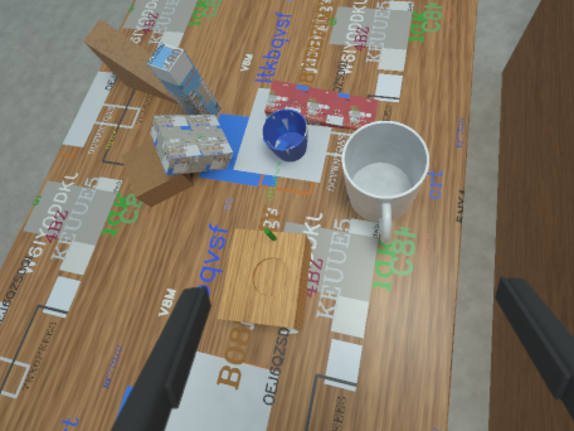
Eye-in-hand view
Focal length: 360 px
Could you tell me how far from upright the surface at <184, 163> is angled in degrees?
2

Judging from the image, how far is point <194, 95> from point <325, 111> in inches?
7

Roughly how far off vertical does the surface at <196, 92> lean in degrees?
0

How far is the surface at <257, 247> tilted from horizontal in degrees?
0

